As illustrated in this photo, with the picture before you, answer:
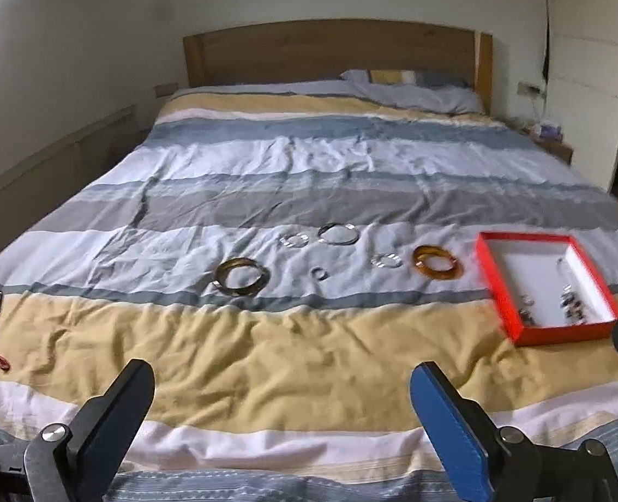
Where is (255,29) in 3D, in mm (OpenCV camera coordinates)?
(-281, -1293, 1629)

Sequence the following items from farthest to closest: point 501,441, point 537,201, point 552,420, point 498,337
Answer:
point 537,201 > point 498,337 > point 552,420 > point 501,441

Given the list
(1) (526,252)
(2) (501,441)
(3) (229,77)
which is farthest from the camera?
(3) (229,77)

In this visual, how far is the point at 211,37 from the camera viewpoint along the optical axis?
165.5 cm

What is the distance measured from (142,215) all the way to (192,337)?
1.282 ft

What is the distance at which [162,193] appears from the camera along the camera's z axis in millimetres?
742

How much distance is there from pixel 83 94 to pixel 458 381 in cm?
201.6

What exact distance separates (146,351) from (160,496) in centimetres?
19.3

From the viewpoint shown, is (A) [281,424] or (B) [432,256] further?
(B) [432,256]

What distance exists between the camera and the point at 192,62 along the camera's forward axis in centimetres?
172.0

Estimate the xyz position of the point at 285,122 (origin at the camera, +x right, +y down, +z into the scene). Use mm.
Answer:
(-89, -516, 1275)

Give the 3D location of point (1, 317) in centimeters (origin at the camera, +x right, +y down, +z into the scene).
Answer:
(-52.7, 10.7, 38.9)

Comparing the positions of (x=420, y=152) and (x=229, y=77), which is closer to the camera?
(x=420, y=152)

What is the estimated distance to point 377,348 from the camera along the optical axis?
1.185 feet

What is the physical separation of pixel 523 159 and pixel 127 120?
2.19m

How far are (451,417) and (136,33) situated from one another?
7.895 ft

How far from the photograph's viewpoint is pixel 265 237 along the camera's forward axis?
56.1 cm

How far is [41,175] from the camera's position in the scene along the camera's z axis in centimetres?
117.4

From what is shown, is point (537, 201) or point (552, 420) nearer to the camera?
point (552, 420)

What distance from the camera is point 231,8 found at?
5.165ft

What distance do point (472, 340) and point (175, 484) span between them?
0.35 metres

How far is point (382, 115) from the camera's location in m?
1.38

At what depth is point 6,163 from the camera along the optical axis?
0.95m
